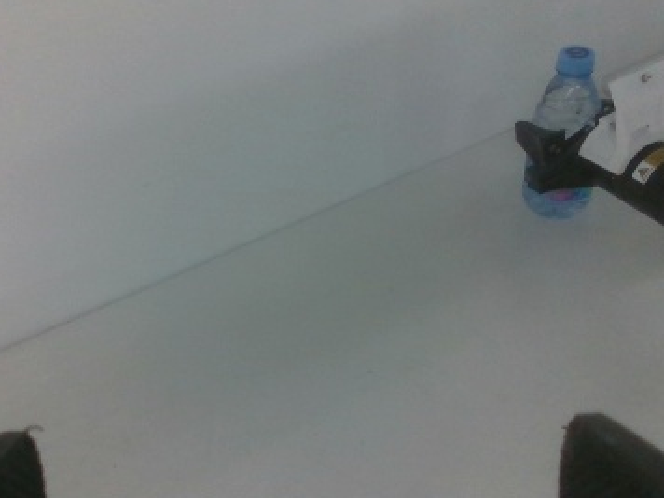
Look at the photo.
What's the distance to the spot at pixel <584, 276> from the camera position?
Approximately 747 mm.

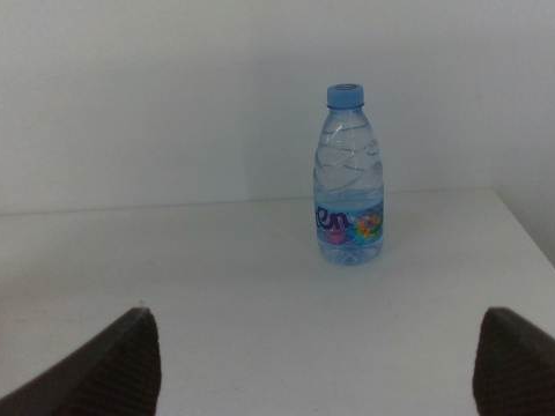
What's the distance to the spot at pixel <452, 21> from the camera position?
Approximately 555 mm.

